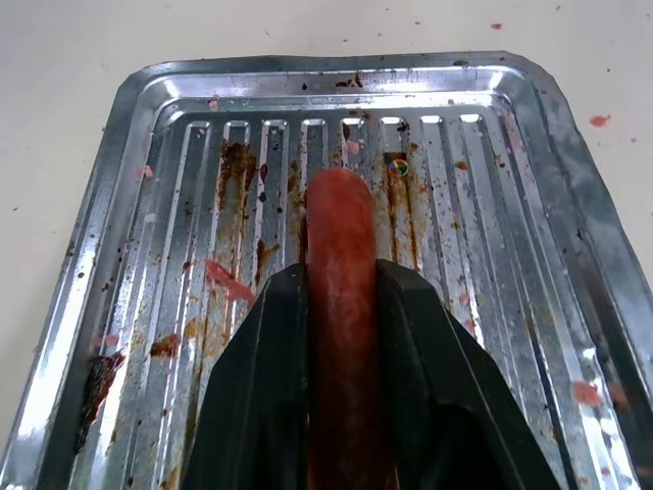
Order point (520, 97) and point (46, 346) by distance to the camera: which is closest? Point (46, 346).
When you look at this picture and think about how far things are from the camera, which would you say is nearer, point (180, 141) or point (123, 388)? Point (123, 388).
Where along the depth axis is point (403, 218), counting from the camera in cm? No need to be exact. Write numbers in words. Twelve centimetres.
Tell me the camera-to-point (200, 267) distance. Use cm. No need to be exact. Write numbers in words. Twelve centimetres.
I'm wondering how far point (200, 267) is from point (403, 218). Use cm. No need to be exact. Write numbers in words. Six centimetres.
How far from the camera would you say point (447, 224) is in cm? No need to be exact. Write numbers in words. Twelve centimetres.
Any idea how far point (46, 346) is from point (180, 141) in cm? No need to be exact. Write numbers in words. Seven centimetres.
